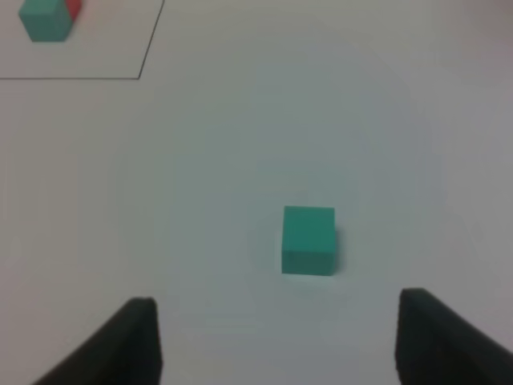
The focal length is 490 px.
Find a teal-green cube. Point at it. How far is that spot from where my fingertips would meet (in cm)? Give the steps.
Where the fingertips would meet: at (268, 314), depth: about 12.0 cm
Teal-green cube: at (309, 242), depth: about 36.8 cm
Forward = object depth - fingertip depth = 36.8 - 12.0 = 24.8 cm
Right of the fingertips: about 3.6 cm
Down from the fingertips: about 0.7 cm
Total distance = sqrt(forward^2 + right^2 + down^2) = sqrt(24.8^2 + 3.6^2 + 0.7^2) = 25.1 cm
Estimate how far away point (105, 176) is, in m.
0.457
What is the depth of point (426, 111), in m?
0.495
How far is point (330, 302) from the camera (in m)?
0.376
